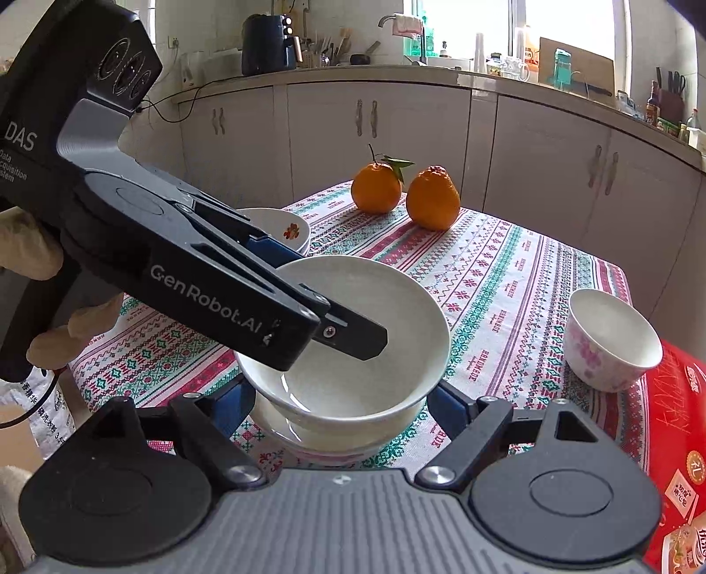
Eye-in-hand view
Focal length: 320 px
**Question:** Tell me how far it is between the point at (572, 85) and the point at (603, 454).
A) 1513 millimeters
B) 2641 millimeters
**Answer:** A)

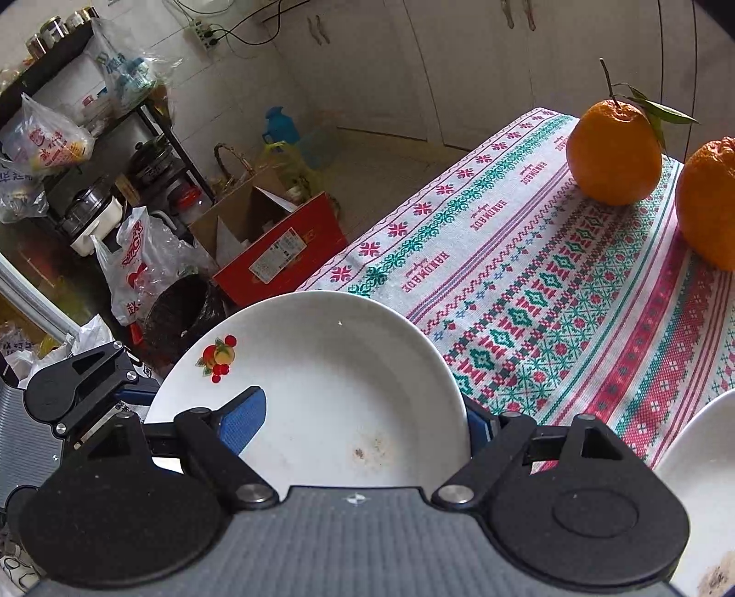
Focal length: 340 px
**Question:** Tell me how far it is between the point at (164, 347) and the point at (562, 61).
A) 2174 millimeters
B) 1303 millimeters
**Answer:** B)

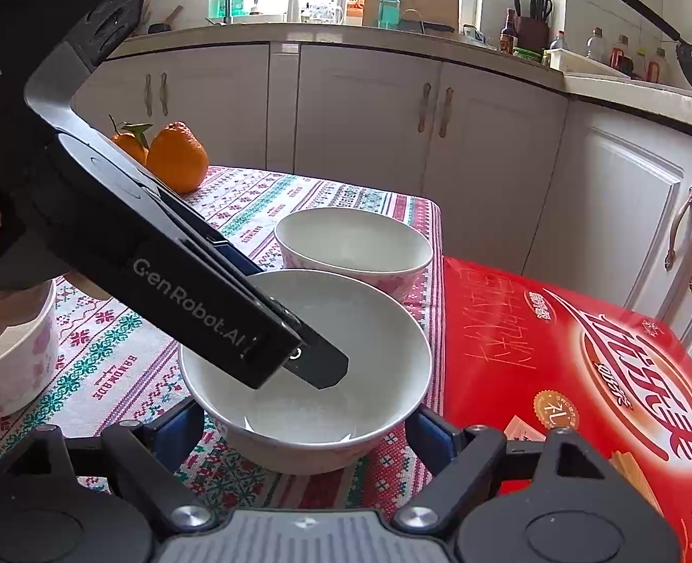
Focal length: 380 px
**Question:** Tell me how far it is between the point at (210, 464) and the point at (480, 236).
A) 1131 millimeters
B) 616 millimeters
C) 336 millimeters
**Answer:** A)

